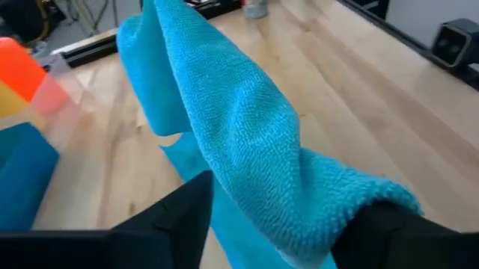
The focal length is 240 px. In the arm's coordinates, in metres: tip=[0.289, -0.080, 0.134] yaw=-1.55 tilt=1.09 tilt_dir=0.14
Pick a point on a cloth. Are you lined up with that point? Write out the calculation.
Cloth: pixel (239, 112)
Going straight down, the gripper lands at: (263, 179)
Error right in the picture: about -0.004 m
Error up in the picture: about 0.013 m
Picture right, in the arm's axes = (cos(yaw), sin(yaw)) = (cos(-1.55), sin(-1.55)) = (0.021, -1.000)
Picture up, in the arm's axes = (-sin(yaw), cos(yaw)) = (1.000, 0.021)
Move = error right * picture right + error up * picture up = -0.004 * (0.021, -1.000) + 0.013 * (1.000, 0.021) = (0.013, 0.004) m
Target = tip + move = (0.289, -0.080) + (0.013, 0.004) = (0.302, -0.076) m
Length of the move = sqrt(0.013^2 + 0.004^2) = 0.014 m
Lined up (within 0.02 m)? 0.014 < 0.02, so yes
